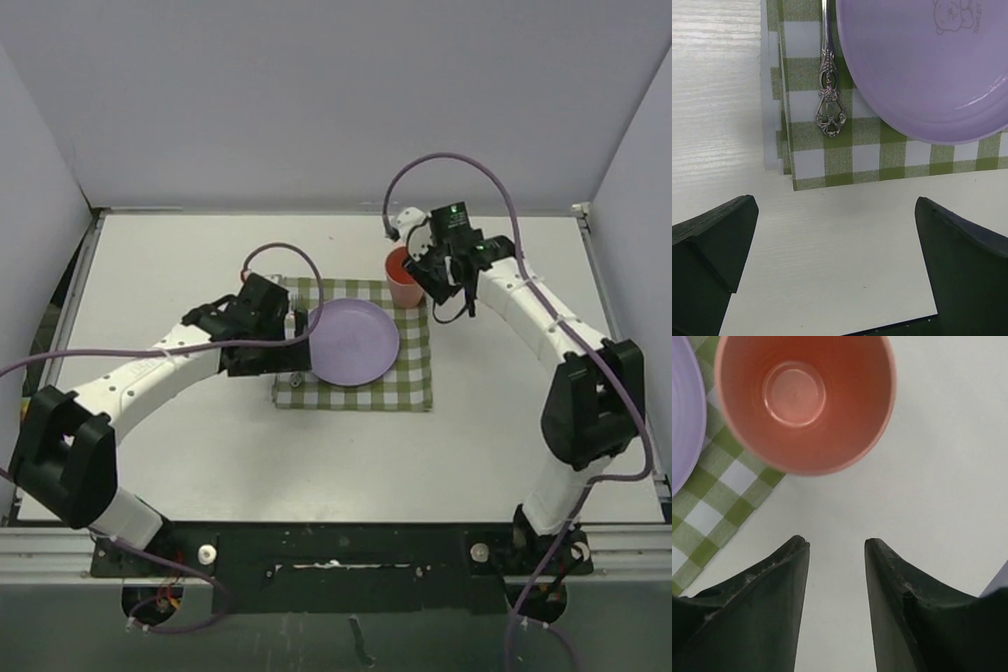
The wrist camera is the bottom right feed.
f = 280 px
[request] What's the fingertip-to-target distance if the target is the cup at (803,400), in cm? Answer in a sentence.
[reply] Distance from the claw tips to the cup at (803,400) is estimated at 15.7cm.
